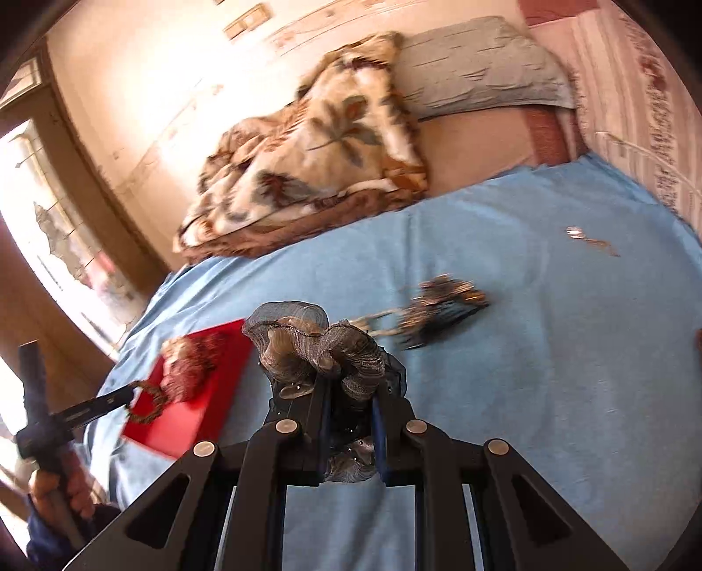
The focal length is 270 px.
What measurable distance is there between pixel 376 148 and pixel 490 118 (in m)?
0.249

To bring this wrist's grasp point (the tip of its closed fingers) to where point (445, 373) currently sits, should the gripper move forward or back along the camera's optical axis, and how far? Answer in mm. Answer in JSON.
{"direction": "forward", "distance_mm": 101}

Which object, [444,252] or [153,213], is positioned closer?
[444,252]

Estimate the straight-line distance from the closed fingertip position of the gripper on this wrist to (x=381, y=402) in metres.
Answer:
0.038

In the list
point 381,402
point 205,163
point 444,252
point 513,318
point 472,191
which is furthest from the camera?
point 205,163

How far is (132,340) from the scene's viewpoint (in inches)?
26.77

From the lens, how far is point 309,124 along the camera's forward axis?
0.447 metres

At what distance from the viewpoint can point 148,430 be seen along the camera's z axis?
34.0 cm

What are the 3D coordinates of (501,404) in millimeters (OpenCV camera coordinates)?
(126, 83, 182)

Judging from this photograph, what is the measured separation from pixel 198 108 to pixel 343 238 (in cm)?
84.0

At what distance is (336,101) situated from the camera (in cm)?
41.5

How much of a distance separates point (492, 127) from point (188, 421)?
2.461 feet

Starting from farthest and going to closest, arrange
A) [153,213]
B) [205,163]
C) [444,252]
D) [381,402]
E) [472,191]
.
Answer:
[153,213] > [205,163] > [472,191] > [444,252] > [381,402]

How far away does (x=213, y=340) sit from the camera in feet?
1.286

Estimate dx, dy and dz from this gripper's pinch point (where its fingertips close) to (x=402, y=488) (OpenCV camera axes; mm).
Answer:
(42, 106, 40)

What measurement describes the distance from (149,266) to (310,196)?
1145mm

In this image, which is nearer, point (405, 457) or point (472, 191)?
point (405, 457)

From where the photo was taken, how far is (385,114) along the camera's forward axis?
15.12 inches

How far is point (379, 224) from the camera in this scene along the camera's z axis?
0.493m

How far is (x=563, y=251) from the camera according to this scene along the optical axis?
24.3cm

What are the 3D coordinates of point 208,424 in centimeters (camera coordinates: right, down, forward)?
(-16.8, 14.8, 27.2)

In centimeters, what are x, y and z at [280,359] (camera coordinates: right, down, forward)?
(-2.7, 2.3, 10.6)

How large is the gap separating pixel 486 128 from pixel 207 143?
94.8 centimetres

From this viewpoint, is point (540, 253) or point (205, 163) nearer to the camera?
point (540, 253)

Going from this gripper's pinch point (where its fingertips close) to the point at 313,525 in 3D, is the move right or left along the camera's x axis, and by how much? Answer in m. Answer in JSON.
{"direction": "left", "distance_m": 0.028}

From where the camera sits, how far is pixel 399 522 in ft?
0.485

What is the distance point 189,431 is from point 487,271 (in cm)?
45.0
